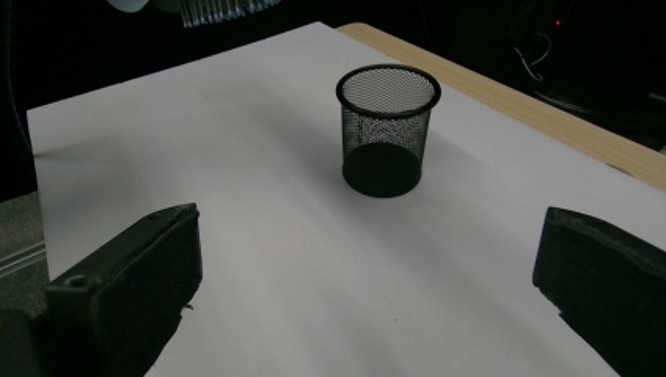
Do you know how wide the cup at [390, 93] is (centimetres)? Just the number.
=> 7.2
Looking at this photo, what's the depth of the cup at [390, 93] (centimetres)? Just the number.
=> 33.8
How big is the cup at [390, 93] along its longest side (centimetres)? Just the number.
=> 12.6
